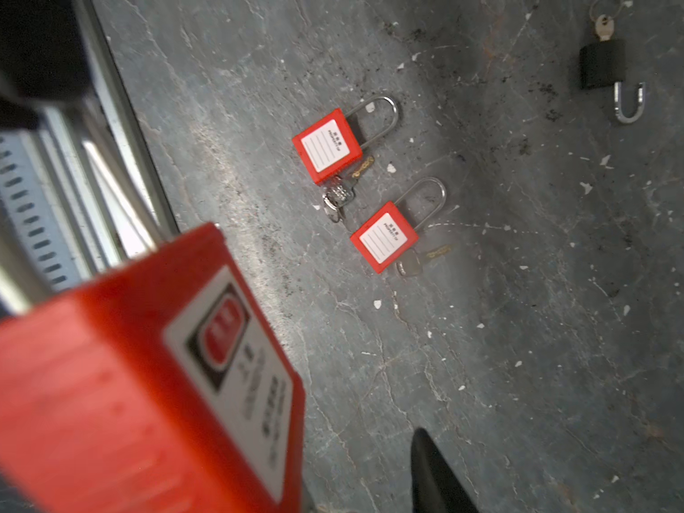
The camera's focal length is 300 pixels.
which way does the single key at (x=410, y=268) move in the image to get to the silver key at (x=604, y=26), up or down? Answer in JSON.
Answer:
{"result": "up"}
Would the silver key at (x=604, y=26) be to the left of the fingers in this picture? Answer in JSON.
Answer:
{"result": false}
Horizontally in the frame, is the single key at (x=410, y=268) to the right or left of the hand? Answer in JSON.
Answer:
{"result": "right"}
